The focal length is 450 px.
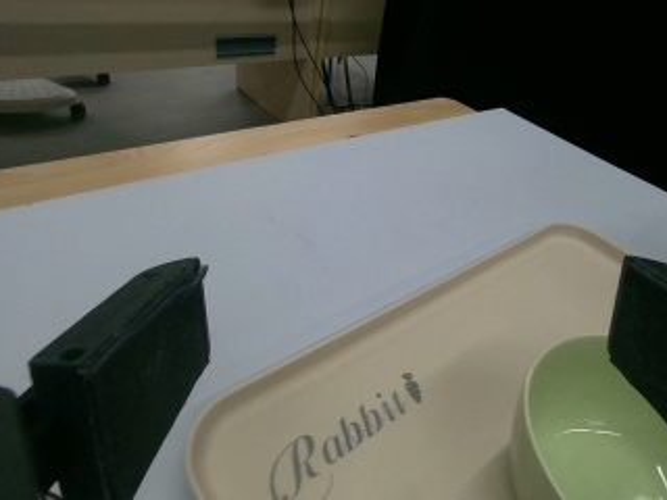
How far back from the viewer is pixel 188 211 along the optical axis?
36.4 centimetres

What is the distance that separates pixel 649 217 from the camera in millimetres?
456

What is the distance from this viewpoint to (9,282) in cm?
28.6

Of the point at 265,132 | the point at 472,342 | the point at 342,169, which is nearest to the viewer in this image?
the point at 472,342

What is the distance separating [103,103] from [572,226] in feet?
6.114

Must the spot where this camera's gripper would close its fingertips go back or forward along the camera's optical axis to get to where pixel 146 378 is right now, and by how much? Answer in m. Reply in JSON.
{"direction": "back", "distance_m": 0.040}

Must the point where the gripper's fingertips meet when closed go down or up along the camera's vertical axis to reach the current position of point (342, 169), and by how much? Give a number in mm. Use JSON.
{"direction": "up", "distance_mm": 87}

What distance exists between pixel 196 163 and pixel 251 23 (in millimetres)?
1152

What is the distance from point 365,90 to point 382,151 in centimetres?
153.1

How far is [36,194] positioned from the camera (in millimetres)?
383

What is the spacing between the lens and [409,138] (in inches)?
20.73

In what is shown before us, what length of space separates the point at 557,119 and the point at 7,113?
5.822 feet

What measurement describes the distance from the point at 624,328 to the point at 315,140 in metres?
0.469

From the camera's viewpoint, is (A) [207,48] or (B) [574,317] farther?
(A) [207,48]

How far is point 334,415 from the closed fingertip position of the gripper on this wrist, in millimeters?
151

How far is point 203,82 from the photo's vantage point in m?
2.093

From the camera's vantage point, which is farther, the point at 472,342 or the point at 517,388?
the point at 472,342

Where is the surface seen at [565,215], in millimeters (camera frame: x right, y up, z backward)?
(233, 34, -439)

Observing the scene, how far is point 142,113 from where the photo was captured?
1.769 m

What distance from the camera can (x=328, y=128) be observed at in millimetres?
560

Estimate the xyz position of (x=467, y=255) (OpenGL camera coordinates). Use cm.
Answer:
(11.1, -0.4, -36.8)

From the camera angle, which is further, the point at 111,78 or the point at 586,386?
the point at 111,78

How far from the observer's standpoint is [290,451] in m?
0.223

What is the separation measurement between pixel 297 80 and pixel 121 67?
0.600 metres

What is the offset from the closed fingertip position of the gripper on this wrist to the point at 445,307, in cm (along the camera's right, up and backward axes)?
(6.3, -3.3, -20.2)

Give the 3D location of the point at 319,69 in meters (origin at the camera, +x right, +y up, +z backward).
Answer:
(-0.048, 0.663, -1.667)

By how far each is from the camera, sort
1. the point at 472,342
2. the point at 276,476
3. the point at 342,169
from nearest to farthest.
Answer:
the point at 276,476 → the point at 472,342 → the point at 342,169
